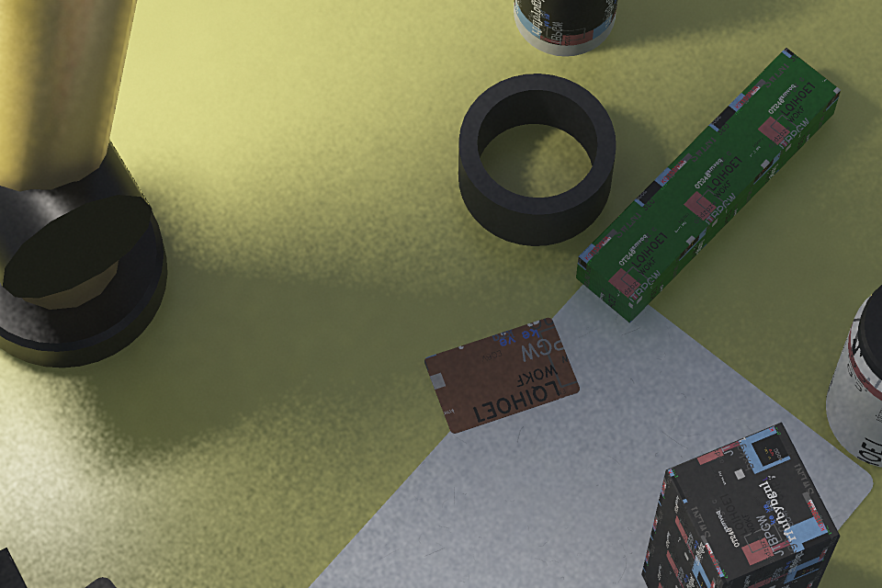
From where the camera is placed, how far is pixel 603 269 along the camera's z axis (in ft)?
5.486

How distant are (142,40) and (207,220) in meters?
0.140

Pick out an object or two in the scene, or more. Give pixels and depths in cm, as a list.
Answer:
- box (706, 185): 169.5 cm

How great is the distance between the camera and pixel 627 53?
1.773 metres

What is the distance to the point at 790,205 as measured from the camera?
173.0 cm

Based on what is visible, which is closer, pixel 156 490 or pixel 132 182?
pixel 132 182

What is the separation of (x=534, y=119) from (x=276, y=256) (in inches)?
7.54

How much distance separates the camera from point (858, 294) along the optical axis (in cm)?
170.5

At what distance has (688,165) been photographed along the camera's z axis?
1.701m

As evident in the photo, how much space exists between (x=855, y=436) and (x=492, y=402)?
0.738 feet

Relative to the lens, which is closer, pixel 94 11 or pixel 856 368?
pixel 94 11

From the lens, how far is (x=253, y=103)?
1.759 m

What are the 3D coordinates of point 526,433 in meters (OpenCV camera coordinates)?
(0.053, 0.086, 1.667)

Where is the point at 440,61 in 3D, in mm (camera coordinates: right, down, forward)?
(0, -154, 1771)

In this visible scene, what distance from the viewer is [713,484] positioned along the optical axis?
1452mm

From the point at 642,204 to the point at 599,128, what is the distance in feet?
0.184

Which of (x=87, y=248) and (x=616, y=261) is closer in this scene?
(x=87, y=248)

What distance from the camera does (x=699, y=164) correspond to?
1701 millimetres
